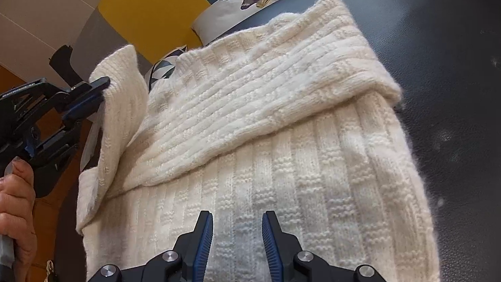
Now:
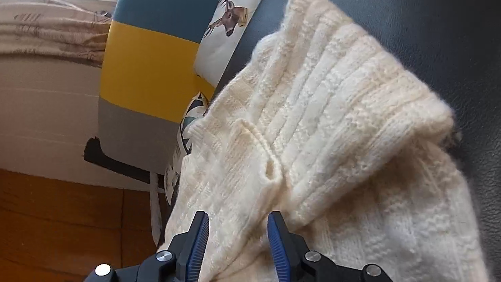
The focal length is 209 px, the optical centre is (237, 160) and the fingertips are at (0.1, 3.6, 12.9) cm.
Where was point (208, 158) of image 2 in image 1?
[187, 82]
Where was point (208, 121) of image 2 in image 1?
[205, 52]
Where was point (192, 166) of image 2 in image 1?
[166, 86]
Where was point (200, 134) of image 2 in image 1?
[190, 61]
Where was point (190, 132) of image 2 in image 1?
[180, 59]
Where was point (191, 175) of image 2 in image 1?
[162, 94]
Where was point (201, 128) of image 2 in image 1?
[194, 56]
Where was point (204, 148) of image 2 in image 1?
[187, 74]
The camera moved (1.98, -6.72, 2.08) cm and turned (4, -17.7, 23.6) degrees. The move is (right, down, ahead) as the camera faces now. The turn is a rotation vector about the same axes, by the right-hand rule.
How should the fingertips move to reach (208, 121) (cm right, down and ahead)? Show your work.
Match in image 1: (205, 52)
Lens distortion: too large to triangulate
Depth by eye ≈ 25.6 cm
Right of the camera = (x - centre x) · depth / focal length = (208 - 237) · 25.6 / 209 = -3.6 cm
Down from the camera = (y - centre y) · depth / focal length = (121 - 160) · 25.6 / 209 = -4.8 cm
From the fingertips = (right, down, depth) - fingertips = (-3.6, -4.8, 25.6) - (0.1, 3.6, 12.9) = (-3.7, -8.4, 12.7) cm
Between the fingers? no
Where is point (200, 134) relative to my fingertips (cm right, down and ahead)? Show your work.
Match in image 1: (190, 61)
Lens distortion: too large to triangulate
Depth by eye ≈ 28.1 cm
Right of the camera = (x - centre x) · depth / focal length = (200 - 237) · 28.1 / 209 = -5.0 cm
Down from the camera = (y - centre y) · depth / focal length = (134 - 160) · 28.1 / 209 = -3.5 cm
From the fingertips = (right, down, depth) - fingertips = (-5.0, -3.5, 28.1) - (0.1, 3.6, 12.9) = (-5.1, -7.1, 15.2) cm
Between the fingers? no
